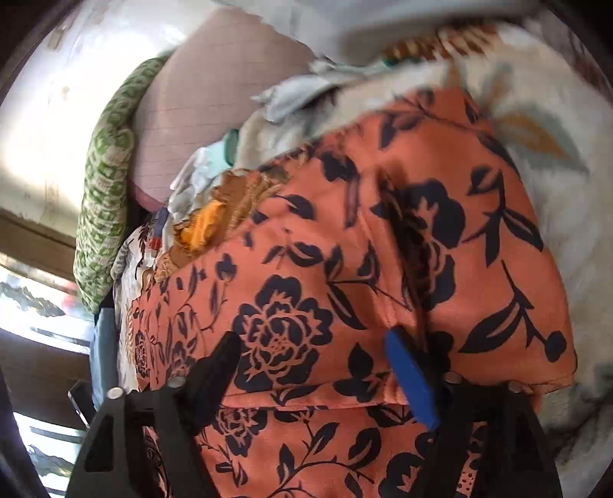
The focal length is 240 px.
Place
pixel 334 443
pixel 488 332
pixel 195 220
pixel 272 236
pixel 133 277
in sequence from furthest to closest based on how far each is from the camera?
pixel 133 277, pixel 195 220, pixel 272 236, pixel 334 443, pixel 488 332

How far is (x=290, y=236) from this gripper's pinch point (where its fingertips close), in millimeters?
61

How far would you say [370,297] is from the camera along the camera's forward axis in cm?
10.9

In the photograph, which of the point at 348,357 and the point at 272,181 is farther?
the point at 272,181

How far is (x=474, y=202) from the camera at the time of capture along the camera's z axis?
79 millimetres

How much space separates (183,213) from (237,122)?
6.57 inches

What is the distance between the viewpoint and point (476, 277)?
3.08 inches

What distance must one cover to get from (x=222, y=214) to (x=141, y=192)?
34.4cm

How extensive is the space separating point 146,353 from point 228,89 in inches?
15.41

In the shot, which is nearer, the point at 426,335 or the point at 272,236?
the point at 426,335

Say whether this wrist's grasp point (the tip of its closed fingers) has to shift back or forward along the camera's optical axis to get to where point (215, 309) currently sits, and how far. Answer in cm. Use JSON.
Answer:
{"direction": "forward", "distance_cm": 5.0}

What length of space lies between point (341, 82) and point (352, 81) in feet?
0.035

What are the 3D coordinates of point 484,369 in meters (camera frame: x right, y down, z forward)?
(0.066, 0.037, 0.065)

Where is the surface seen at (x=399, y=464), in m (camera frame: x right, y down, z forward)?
(0.041, 0.090, 0.076)

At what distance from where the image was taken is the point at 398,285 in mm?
93

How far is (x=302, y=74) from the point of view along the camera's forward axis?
214 millimetres

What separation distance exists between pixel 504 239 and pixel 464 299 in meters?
0.030

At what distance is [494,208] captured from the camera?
0.241 ft

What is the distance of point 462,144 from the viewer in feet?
0.276

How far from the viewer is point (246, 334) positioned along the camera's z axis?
0.151m

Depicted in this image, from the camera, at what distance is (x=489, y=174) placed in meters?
0.076

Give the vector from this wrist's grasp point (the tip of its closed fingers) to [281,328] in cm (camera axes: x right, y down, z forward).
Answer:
(-1.8, -0.3, 0.5)

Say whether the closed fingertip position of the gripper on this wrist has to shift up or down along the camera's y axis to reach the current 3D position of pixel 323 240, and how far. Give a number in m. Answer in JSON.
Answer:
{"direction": "up", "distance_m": 0.053}

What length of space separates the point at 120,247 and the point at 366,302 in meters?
0.624

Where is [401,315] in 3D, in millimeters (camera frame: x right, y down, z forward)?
(38, 19, 92)

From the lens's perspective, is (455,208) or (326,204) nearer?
(455,208)

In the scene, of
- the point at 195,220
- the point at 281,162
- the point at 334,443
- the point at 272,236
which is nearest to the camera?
the point at 334,443
